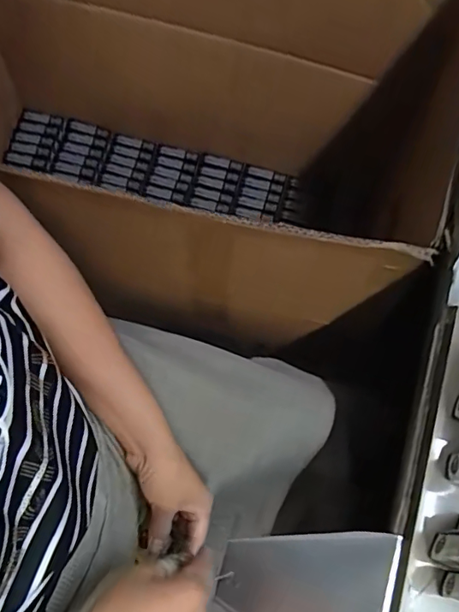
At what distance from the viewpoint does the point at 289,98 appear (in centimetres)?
80.0

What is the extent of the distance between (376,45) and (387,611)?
0.631 metres

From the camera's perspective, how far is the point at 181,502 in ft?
1.425

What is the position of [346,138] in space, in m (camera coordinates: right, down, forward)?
(0.163, -0.206, 0.815)

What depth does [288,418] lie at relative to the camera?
18.81 inches

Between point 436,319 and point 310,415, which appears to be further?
point 310,415

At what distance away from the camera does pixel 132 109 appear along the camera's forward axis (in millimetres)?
887

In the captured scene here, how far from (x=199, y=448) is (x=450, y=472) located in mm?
232

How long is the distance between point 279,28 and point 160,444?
53.5 cm

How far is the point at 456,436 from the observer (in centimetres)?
36.2

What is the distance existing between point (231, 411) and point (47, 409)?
0.653 ft

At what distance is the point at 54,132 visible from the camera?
3.025 ft

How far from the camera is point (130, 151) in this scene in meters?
0.928

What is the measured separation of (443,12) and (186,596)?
67.5cm

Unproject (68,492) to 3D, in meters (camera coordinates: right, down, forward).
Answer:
(-0.114, 0.135, 0.330)

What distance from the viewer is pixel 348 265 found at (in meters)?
0.483

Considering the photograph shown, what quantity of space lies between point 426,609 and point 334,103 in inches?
25.91

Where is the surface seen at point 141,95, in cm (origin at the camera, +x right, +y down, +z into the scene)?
(-13.1, -27.8, 86.7)

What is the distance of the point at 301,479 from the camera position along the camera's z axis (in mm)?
505
